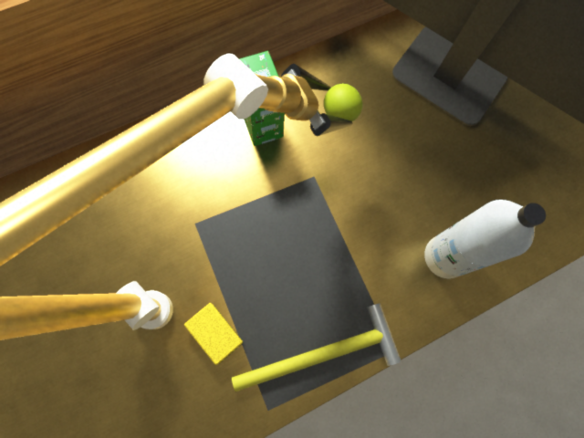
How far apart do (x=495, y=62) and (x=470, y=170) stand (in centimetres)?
21.6

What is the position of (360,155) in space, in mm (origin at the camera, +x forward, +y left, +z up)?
(944, -144, 133)

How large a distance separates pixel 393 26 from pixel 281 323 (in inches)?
27.94

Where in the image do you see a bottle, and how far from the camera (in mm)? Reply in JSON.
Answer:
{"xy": [484, 238], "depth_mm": 659}

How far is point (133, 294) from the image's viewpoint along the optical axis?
695 mm

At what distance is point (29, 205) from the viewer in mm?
349

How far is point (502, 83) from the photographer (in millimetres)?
993

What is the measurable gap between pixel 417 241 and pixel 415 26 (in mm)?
506

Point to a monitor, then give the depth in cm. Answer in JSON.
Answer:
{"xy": [502, 42], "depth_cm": 84.3}

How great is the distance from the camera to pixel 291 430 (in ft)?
5.362

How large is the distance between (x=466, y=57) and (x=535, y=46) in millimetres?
122

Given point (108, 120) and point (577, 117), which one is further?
point (108, 120)

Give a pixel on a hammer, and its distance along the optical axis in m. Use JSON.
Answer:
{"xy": [328, 353], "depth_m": 0.812}

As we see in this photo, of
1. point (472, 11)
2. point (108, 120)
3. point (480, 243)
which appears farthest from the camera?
point (108, 120)

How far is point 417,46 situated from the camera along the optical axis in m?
1.008

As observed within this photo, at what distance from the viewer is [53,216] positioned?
0.360 meters

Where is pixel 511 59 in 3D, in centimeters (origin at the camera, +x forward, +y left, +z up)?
(86.3, -41.9, 30.4)

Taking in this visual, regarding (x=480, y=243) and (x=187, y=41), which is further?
(x=187, y=41)

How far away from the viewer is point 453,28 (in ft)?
2.906

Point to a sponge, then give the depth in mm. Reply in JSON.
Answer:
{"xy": [213, 333], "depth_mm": 801}

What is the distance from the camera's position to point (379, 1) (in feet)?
3.845
